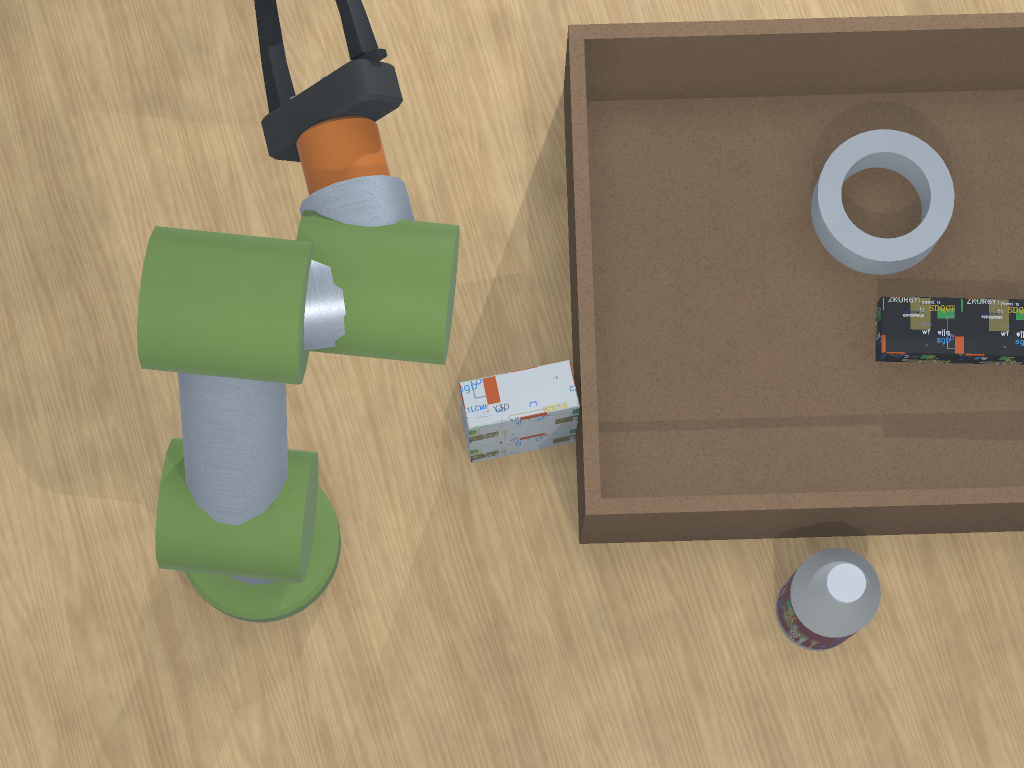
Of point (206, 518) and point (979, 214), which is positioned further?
point (979, 214)

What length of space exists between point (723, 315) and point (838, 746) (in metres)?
0.377

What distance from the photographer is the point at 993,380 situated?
2183 millimetres

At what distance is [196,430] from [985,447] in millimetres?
710

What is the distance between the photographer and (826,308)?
2.195 meters

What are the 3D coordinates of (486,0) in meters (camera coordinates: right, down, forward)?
(-0.022, -0.337, 2.251)

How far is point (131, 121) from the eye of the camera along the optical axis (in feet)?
7.311

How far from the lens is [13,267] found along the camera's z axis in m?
2.203

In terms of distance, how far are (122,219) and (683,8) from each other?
524 millimetres

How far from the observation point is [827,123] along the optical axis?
222.7 cm

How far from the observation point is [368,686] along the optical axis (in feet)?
7.000

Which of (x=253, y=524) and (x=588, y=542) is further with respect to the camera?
(x=588, y=542)

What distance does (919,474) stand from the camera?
2167 mm

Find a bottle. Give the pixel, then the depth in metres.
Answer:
[828,599], 1.983 metres

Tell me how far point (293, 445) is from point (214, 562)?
0.257 metres

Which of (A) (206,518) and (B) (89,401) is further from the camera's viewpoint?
(B) (89,401)

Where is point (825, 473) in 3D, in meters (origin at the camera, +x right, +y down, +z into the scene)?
(0.265, 0.076, 2.167)

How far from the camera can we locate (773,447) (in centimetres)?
217.1
